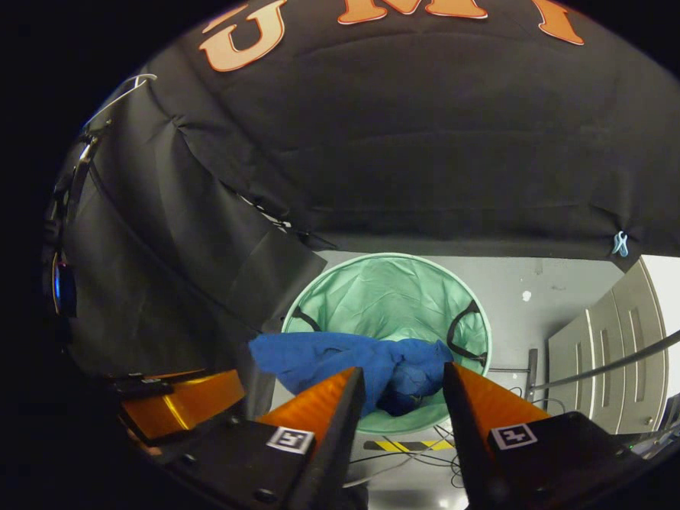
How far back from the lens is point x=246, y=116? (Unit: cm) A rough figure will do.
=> 63
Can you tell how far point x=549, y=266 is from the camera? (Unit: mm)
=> 857
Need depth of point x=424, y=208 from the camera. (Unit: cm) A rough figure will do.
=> 86
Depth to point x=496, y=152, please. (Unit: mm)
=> 573
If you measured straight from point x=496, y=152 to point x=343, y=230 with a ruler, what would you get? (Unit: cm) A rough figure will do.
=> 71
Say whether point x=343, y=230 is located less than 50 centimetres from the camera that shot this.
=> Nope.
